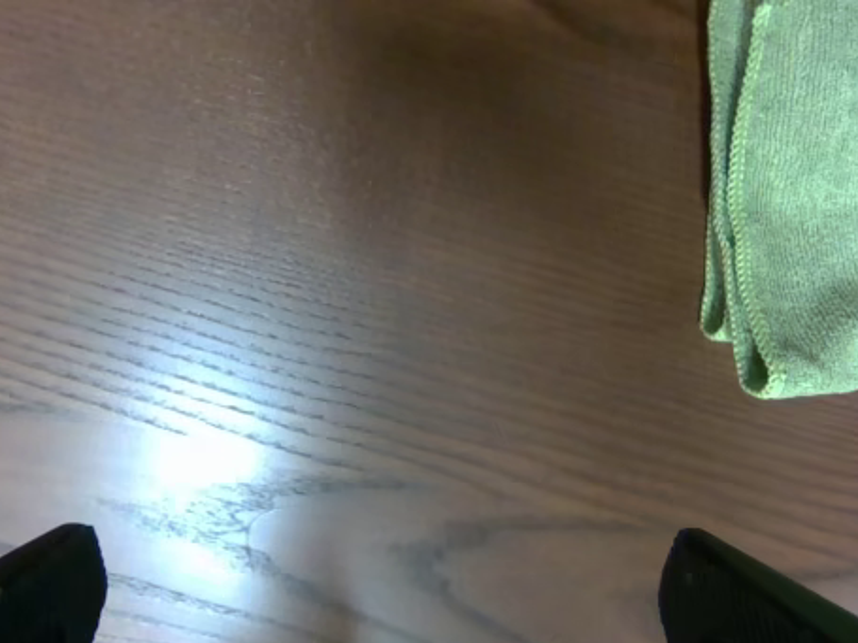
Question: From the tips of the fingers, how far forward along the approach axis is the lime-green cloth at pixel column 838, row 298?
A. 13.9 centimeters
B. 8.8 centimeters
Answer: A.

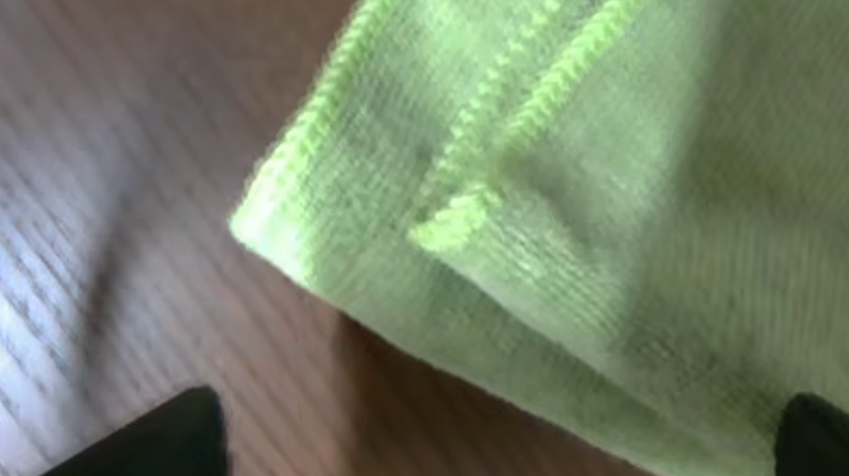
Question: From the tips of the fingers, how far forward along the approach axis is the lime-green cloth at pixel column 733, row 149?
A. 2.9 centimeters
B. 5.1 centimeters
Answer: B.

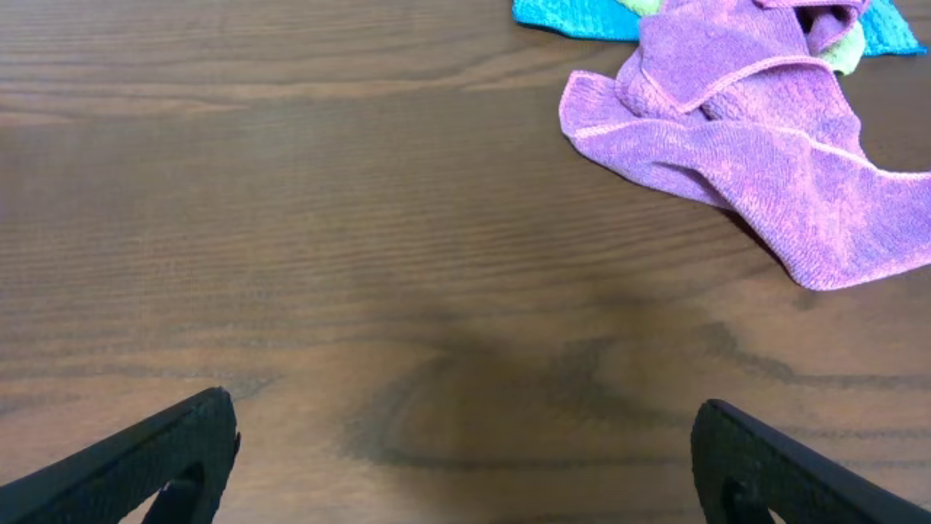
Question: From the tips of the fingers, how far forward along the approach axis is the purple cloth at pixel column 722, row 122?
A. 9.0 centimeters
B. 4.6 centimeters
C. 17.9 centimeters
Answer: C.

